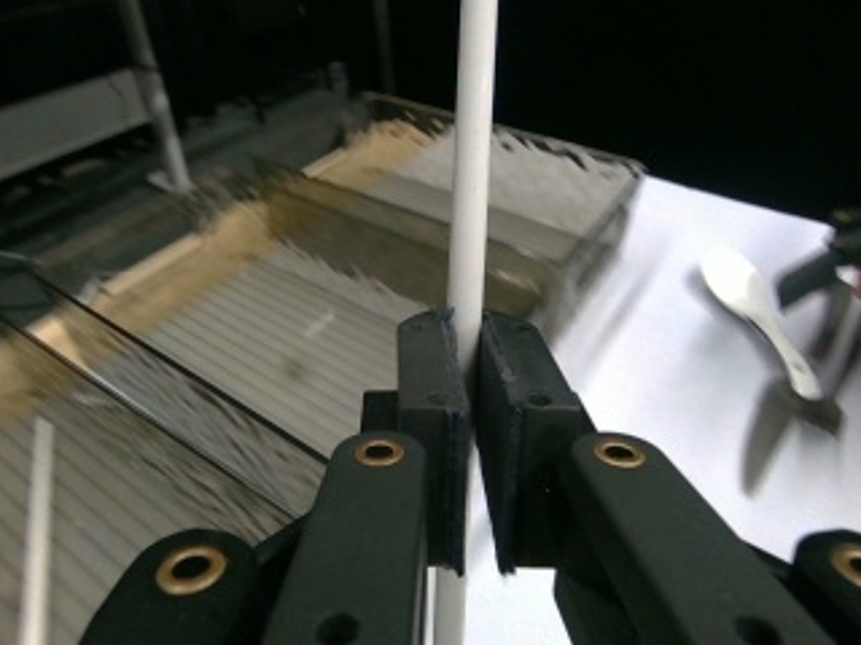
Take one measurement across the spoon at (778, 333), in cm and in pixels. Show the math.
Real size ≈ 11.8 cm
Edges: (710, 252), (819, 382)
Size in pixels = √((819 − 710)² + (382 − 252)²) = 170 px
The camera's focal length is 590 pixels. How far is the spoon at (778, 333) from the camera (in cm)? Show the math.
Distance = focal length × real size / size in pixels = 590 × 11.8 / 170 = 41.0 cm
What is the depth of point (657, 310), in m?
0.42
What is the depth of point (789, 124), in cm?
70.4
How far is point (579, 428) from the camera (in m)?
0.07
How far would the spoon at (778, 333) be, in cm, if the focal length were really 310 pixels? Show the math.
Distance = focal length × real size / size in pixels = 310 × 11.8 / 170 = 21.5 cm
